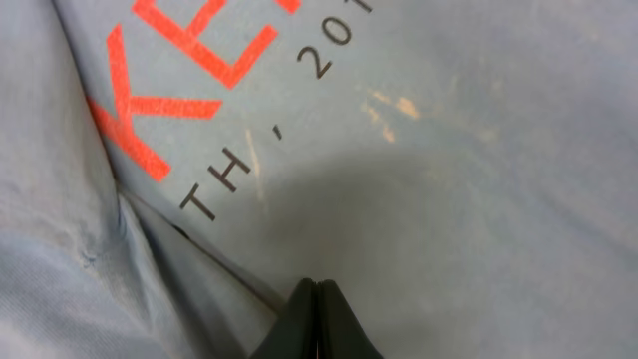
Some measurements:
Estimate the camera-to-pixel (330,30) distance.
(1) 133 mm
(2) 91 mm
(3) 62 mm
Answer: 1
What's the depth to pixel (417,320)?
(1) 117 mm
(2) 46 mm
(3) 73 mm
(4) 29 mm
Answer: 1
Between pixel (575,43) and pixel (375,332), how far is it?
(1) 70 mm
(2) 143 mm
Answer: 2
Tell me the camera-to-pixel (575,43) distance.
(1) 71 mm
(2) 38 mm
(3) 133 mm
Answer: 3
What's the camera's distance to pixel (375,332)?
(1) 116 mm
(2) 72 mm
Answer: 1
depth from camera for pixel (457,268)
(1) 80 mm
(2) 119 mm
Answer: 2
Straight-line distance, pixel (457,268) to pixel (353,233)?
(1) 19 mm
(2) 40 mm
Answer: 2
